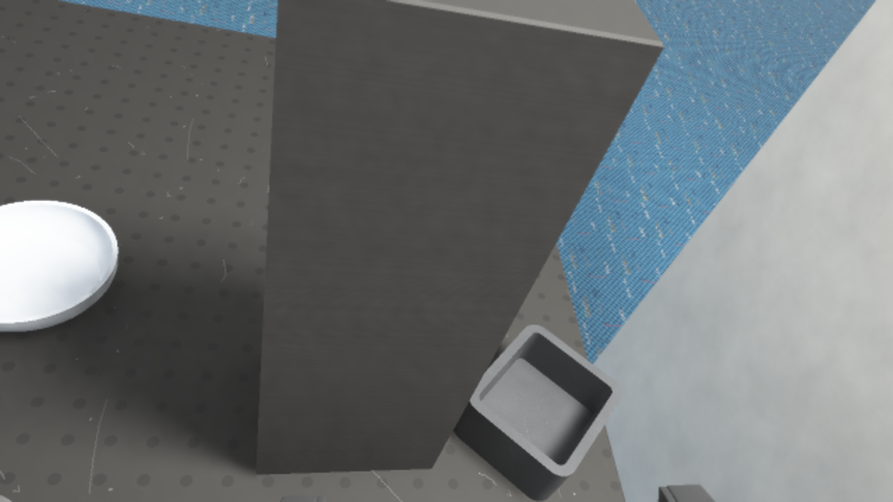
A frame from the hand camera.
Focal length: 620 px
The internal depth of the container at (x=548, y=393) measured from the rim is 2.8 centimetres.
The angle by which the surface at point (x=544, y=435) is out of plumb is 90°.
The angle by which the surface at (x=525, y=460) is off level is 89°.
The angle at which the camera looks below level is 46°.
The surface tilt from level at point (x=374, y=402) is 90°.
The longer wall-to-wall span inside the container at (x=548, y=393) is 6.0 centimetres.
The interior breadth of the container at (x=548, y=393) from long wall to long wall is 5.3 centimetres.
